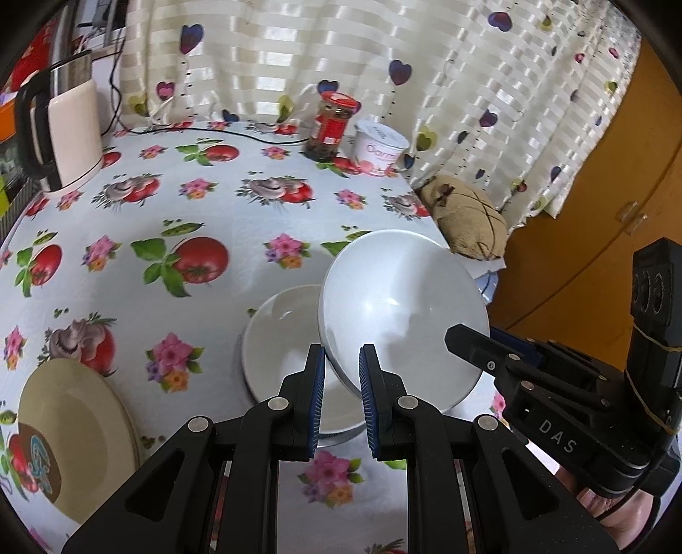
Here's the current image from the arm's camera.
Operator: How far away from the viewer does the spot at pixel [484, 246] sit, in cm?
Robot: 61.8 cm
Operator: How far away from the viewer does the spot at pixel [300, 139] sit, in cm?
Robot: 50.5 cm
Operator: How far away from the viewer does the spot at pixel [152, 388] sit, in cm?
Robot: 17.6 cm
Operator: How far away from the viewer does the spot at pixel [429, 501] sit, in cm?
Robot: 4.0 cm
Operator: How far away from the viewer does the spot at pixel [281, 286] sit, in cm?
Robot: 28.1 cm
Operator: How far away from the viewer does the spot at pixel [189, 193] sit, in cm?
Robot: 31.4 cm
